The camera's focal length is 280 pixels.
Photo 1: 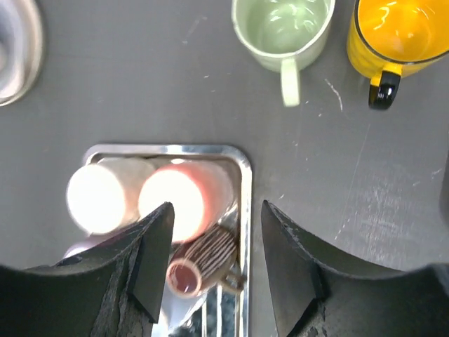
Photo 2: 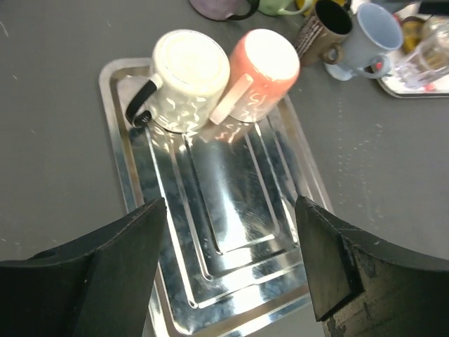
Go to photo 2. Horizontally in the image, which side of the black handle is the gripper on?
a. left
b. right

b

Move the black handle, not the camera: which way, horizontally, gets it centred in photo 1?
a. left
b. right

a

